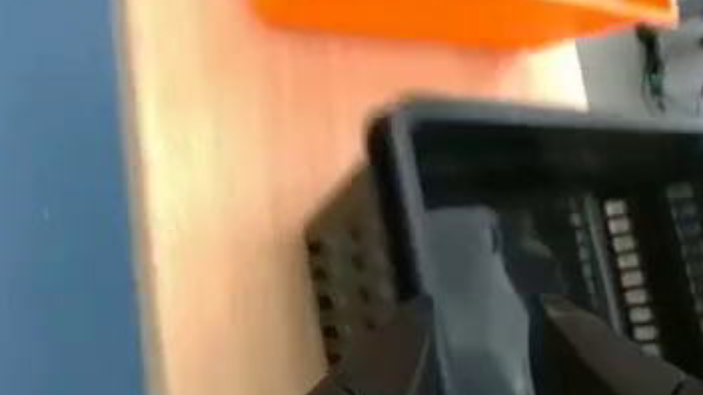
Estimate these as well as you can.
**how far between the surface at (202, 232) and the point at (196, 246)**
0.4 cm

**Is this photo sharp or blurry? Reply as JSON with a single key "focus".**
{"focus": "blurry"}

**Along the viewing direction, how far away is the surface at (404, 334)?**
8.7 cm

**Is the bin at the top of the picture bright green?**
No, the bin at the top is bright orange.

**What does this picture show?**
A blurry close-up shows a black plastic bin with a grey object inside it on a light wood-coloured surface, with an orange container at the top and a blue area along the left.

